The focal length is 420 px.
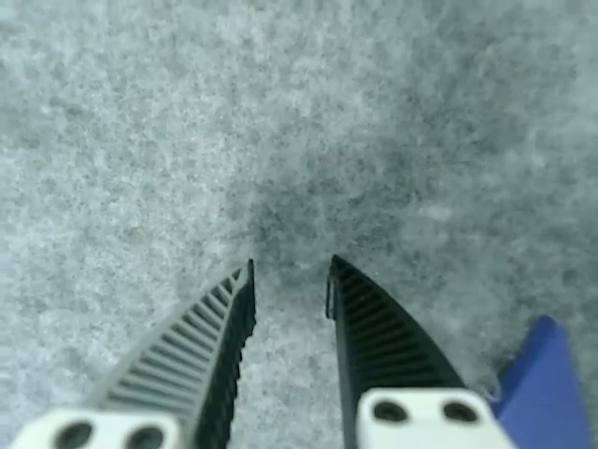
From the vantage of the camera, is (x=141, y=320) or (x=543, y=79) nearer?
(x=543, y=79)

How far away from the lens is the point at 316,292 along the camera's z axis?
0.124 metres

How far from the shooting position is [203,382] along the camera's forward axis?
82 millimetres

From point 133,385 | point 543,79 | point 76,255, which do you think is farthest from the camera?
point 76,255

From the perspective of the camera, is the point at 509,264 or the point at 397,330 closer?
the point at 397,330

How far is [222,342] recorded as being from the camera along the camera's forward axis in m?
0.093

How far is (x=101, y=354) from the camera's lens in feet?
0.441

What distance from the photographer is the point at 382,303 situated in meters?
0.105

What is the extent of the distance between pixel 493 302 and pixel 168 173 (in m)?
0.100

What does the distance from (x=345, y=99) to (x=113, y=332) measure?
0.324 feet

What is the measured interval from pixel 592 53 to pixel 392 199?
0.196 feet

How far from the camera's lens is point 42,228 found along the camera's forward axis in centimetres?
12.6

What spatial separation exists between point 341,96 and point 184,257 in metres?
0.064

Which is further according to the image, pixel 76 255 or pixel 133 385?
pixel 76 255

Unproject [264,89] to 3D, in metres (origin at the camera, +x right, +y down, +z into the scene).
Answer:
(-0.009, -0.037, 0.111)

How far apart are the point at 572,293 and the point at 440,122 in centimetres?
6.2

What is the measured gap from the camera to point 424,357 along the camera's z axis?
0.088 metres

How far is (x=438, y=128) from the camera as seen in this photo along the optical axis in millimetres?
111

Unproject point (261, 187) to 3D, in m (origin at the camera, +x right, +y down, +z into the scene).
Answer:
(-0.010, -0.012, 0.118)

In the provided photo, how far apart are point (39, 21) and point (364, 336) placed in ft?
0.380

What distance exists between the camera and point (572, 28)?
0.337 feet

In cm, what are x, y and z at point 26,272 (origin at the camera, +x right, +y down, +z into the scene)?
(-8.3, 1.3, 13.0)

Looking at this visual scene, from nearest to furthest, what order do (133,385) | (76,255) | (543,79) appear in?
(133,385) < (543,79) < (76,255)
